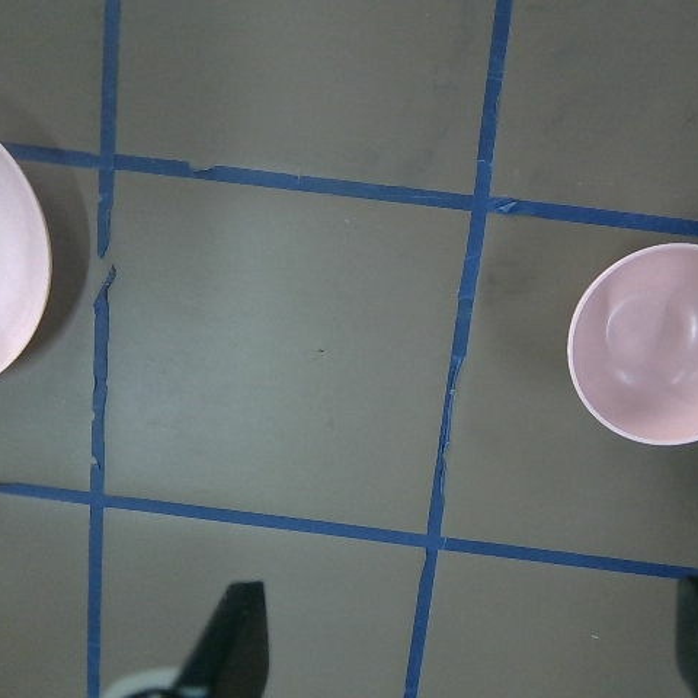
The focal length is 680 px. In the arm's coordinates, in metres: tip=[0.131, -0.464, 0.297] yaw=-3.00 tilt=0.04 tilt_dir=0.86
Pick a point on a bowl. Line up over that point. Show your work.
Bowl: at (671, 348)
Going straight down, the gripper lands at: (453, 377)
Gap right in the picture ≈ 0.143 m
Gap up in the picture ≈ 0.018 m
Picture right, in the arm's axes = (cos(yaw), sin(yaw)) = (cos(-3.00), sin(-3.00)) = (-0.990, -0.141)
Picture up, in the arm's axes = (-sin(yaw), cos(yaw)) = (0.141, -0.990)
Move = gap right · picture right + gap up · picture up = 0.143 · (-0.990, -0.141) + 0.018 · (0.141, -0.990) = (-0.139, -0.038) m
New position = tip + move = (0.131, -0.464) + (-0.139, -0.038) = (-0.008, -0.502) m
Distance to move = √((-0.139)² + (-0.038)²) = 0.144 m
Already lined up (within 0.02 m)? 0.144 ≥ 0.02, so no
